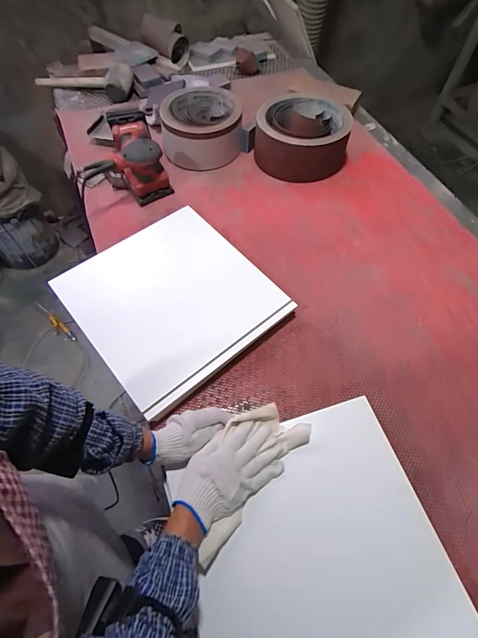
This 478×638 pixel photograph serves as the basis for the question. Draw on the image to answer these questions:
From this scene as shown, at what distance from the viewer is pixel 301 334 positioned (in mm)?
735

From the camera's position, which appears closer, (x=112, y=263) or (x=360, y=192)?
(x=112, y=263)

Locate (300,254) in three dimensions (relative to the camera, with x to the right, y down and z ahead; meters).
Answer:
(0.145, -0.151, 0.831)

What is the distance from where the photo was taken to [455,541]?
22.08 inches

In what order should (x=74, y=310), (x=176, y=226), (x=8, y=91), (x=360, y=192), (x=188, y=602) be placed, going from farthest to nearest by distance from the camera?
(x=8, y=91) > (x=360, y=192) > (x=176, y=226) > (x=74, y=310) > (x=188, y=602)

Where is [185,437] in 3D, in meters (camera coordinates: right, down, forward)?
(-0.084, 0.186, 0.550)

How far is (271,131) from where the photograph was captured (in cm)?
90.6

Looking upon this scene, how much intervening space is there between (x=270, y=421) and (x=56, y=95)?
123.4 cm

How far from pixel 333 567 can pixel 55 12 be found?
1826 millimetres

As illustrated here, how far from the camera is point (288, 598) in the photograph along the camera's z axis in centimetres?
50.7

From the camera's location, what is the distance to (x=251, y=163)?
1008 mm

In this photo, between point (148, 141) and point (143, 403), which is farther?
point (148, 141)

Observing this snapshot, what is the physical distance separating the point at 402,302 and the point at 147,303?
21.96 inches

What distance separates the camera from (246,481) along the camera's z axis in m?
0.539

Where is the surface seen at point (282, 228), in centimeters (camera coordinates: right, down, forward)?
(10.4, -21.8, 84.5)

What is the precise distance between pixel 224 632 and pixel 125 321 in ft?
1.732

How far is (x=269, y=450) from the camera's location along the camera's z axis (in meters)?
0.567

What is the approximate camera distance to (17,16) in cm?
125.5

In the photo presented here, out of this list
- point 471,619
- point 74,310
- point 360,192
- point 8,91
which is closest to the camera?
point 471,619

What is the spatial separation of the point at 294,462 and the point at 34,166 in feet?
5.648

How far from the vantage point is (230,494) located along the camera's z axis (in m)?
0.513

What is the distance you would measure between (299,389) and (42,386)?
442 mm

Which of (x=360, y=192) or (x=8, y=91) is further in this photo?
(x=8, y=91)
